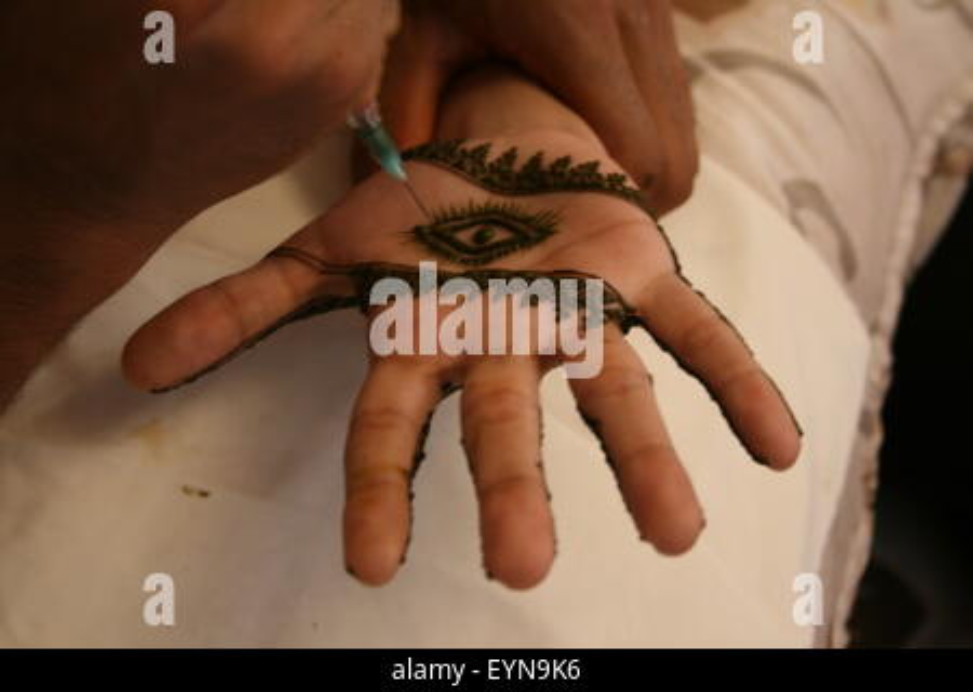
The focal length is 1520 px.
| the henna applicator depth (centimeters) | 46 |
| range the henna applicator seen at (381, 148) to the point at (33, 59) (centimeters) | 11 |
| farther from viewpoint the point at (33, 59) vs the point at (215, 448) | point at (215, 448) |
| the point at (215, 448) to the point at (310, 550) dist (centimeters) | 4 |
